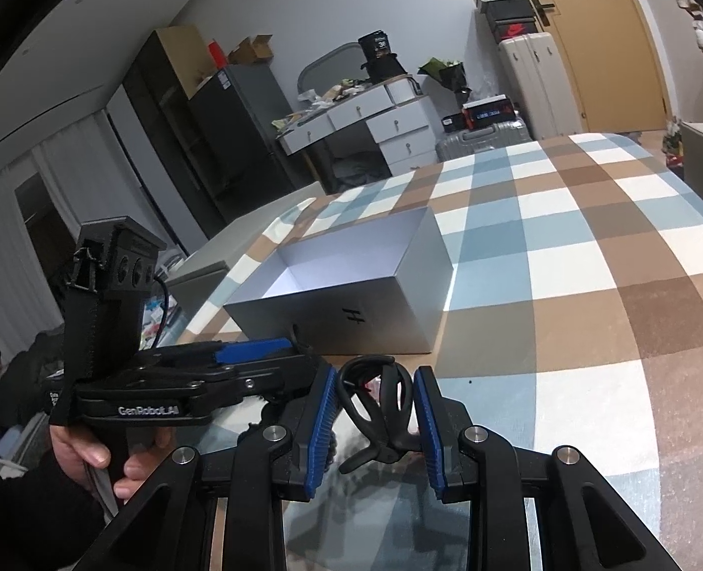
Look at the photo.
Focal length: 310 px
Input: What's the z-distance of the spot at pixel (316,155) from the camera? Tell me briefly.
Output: In this image, the depth of the spot at pixel (316,155) is roughly 2.15m.
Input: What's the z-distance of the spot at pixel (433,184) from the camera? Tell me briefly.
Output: In this image, the depth of the spot at pixel (433,184) is roughly 0.48m.
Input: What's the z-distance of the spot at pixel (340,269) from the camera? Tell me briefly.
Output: In this image, the depth of the spot at pixel (340,269) is roughly 0.32m.
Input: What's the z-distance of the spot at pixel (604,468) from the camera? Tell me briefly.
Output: In this image, the depth of the spot at pixel (604,468) is roughly 0.08m.
